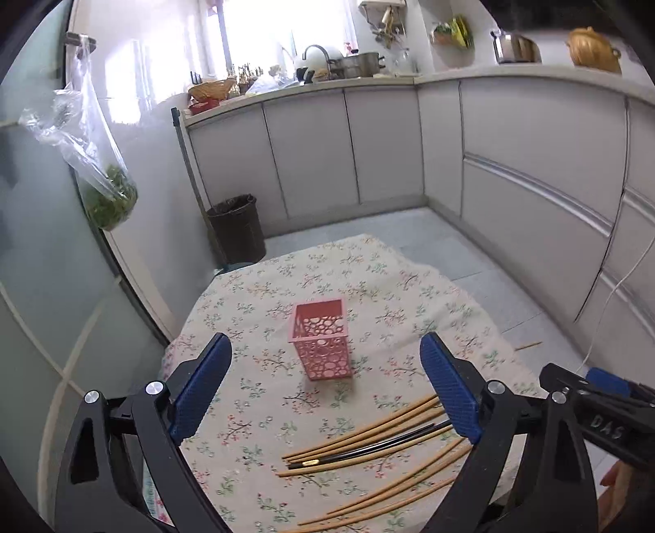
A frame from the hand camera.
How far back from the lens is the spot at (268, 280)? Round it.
0.62 m
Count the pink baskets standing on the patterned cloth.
One
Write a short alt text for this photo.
A gripper's view of a pink basket and scattered chopsticks on a floral tablecloth in a kitchen with grey cabinets.
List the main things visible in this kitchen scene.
Pink basket, chopsticks, floral tablecloth, dark bin, grey cabinets, hanging plastic bag, metal pot, faucet
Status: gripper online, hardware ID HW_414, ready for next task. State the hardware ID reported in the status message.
The reported hardware ID is HW_414.
